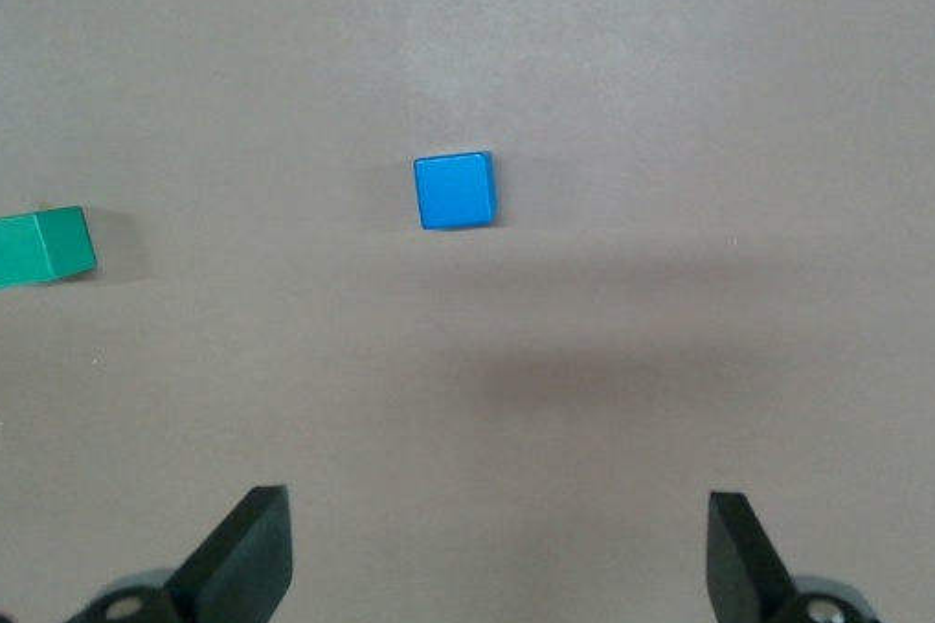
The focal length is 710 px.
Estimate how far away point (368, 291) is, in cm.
55.4
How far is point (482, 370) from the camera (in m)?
0.562
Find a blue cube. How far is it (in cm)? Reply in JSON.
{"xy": [456, 184], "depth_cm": 49.4}
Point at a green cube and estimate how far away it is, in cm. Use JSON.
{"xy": [26, 249], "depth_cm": 50.4}
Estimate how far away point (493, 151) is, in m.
0.535
